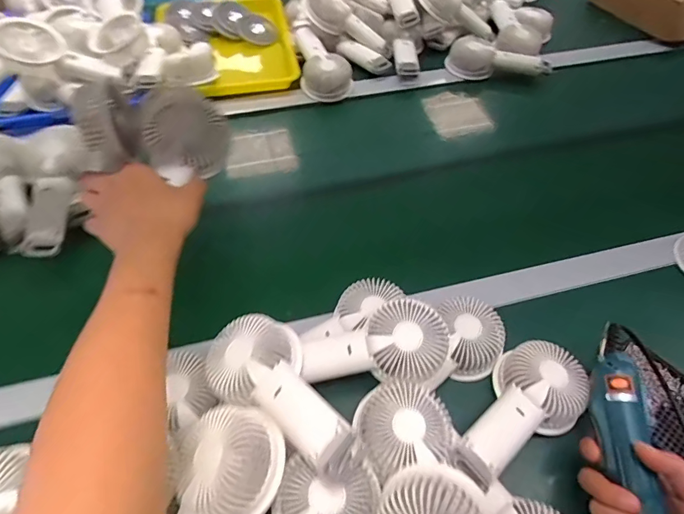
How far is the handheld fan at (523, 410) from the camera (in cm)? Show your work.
Endpoints: (573, 354), (464, 471)
Real size ≈ 15.3 cm
Size in pixels = √((573 - 464)² + (471 - 354)²) = 160 px
Focal length ≈ 430 px
Depth = focal length × real size / size in pixels = 430 × 15.3 / 160 = 41.1 cm
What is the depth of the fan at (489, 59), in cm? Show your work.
Endpoints: (453, 43), (550, 72)
Real size ≈ 18.7 cm
Size in pixels = √((550 - 453)² + (72 - 43)²) = 101 px
Depth = focal length × real size / size in pixels = 430 × 18.7 / 101 = 79.6 cm
